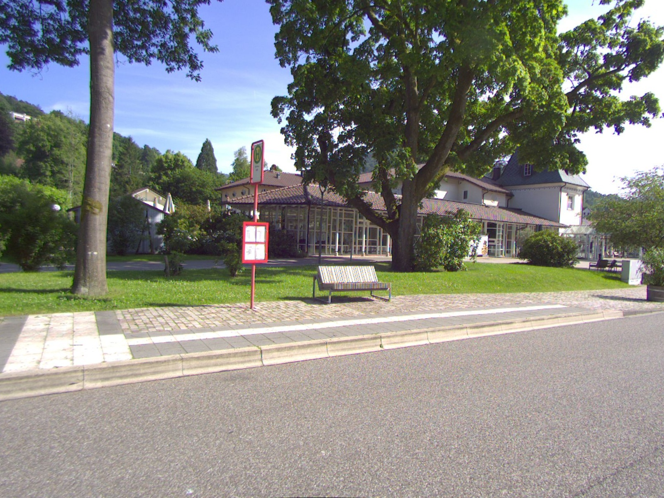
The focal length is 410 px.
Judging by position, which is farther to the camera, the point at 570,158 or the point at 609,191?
the point at 609,191

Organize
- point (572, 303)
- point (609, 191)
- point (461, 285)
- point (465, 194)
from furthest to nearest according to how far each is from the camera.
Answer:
point (465, 194)
point (609, 191)
point (461, 285)
point (572, 303)

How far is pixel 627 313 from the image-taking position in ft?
34.2

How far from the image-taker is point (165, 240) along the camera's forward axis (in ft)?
72.6

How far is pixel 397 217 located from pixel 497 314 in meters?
9.85

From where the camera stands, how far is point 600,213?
24.1 m

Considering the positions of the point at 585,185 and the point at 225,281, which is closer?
the point at 225,281

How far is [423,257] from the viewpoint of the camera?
17.2 metres

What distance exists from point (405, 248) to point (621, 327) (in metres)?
10.1

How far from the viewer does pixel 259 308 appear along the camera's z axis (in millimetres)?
7630

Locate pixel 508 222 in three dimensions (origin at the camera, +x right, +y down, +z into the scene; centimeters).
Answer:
(1809, -262, 4233)

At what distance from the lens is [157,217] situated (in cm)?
2612

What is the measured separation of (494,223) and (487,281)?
84.2 feet

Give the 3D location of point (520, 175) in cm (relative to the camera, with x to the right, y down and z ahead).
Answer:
(2221, -836, 4893)

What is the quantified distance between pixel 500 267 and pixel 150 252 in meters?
18.4

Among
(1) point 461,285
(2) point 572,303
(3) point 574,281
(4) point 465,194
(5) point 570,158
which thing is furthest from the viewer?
(4) point 465,194

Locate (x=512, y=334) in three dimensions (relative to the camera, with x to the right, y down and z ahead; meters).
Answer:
(3.28, 1.49, 7.50)

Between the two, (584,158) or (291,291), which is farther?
(584,158)

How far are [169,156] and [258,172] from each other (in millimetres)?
71021

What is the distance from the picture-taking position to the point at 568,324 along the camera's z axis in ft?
28.4

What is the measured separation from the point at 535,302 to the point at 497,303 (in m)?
1.26

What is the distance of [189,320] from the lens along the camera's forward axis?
21.3ft

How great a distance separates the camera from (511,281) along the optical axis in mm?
15131
